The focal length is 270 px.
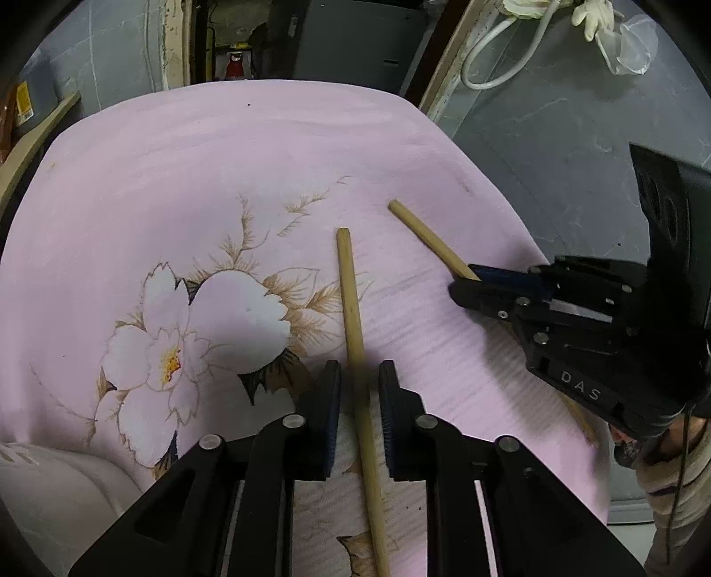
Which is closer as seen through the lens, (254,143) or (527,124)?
(254,143)

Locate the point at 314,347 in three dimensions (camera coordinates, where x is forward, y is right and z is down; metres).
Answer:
(0.124, -0.019, 0.022)

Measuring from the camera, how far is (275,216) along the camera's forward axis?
145mm

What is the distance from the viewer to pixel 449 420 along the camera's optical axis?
12.2 centimetres

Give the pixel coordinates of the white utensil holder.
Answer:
[49,488]

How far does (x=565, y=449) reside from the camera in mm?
125

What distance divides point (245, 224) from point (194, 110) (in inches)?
6.05

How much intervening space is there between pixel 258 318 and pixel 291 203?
74mm

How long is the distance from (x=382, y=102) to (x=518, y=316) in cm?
27.6

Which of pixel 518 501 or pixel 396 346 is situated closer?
pixel 518 501

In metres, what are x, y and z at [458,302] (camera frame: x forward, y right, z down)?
(0.150, 0.059, 0.002)

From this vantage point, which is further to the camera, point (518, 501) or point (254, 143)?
point (254, 143)

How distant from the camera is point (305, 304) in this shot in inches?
5.15

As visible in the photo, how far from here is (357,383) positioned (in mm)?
121

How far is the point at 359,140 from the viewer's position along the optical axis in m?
0.199

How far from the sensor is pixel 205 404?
96 millimetres

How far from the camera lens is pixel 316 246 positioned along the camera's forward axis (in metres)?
0.146

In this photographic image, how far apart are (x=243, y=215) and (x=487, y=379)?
16.5 centimetres

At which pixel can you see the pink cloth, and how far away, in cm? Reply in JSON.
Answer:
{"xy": [222, 156], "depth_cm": 15.3}
